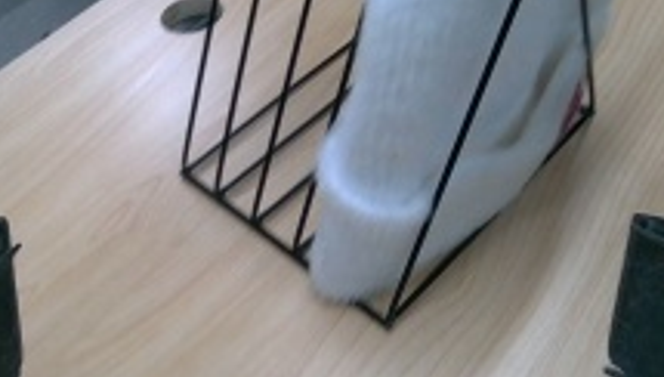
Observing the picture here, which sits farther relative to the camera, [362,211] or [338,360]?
[338,360]

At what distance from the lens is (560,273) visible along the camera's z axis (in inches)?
13.66

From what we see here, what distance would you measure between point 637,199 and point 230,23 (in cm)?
29.9

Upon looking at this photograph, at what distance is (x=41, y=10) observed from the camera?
1604mm

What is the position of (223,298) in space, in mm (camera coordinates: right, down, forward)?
(-57, 57, 344)

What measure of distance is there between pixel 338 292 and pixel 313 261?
0.75 inches

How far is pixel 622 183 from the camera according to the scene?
384mm

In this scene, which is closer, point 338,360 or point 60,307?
point 338,360

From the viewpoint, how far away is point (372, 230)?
29.3cm

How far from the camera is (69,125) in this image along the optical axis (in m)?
0.440

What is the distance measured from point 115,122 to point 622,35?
1.104 ft

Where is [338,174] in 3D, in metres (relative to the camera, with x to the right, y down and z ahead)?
(0.002, -0.006, 0.288)

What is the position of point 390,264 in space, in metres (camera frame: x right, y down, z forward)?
(0.026, 0.035, 0.311)

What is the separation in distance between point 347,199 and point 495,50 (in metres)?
0.082

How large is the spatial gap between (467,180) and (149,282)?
0.172m

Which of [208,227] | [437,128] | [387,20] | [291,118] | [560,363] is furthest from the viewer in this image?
[291,118]

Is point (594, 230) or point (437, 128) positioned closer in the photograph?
point (437, 128)

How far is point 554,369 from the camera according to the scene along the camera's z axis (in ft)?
1.031

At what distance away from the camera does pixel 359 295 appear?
0.330 metres

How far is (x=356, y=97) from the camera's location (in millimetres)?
268

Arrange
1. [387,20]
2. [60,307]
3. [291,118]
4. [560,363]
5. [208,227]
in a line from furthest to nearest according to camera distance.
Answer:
[291,118] > [208,227] > [60,307] > [560,363] > [387,20]

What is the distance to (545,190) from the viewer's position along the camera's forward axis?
1.255ft

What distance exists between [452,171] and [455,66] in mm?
49
